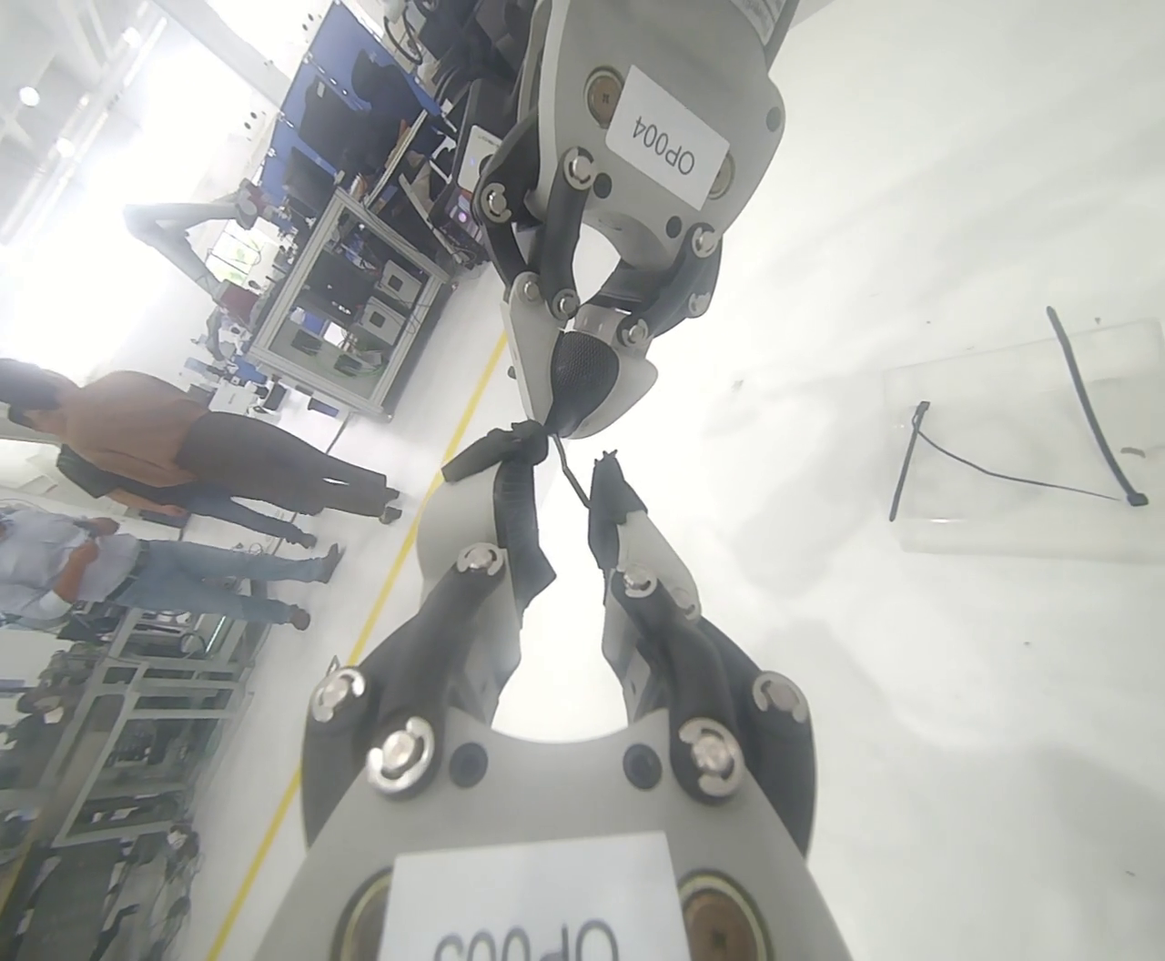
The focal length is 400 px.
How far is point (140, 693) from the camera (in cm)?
265.4
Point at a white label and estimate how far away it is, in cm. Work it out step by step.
Position in the image: (657, 135)
Edge pixels: (618, 104), (716, 174)
Apparent span = sqrt((716 - 618)^2 + (174 - 104)^2) = 120 px
Physical span: about 3.5 cm
Depth = focal length * physical span / apparent span = 400 * 3.5 / 120 = 11.7 cm
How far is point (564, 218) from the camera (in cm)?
11.5
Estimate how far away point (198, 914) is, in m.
2.157
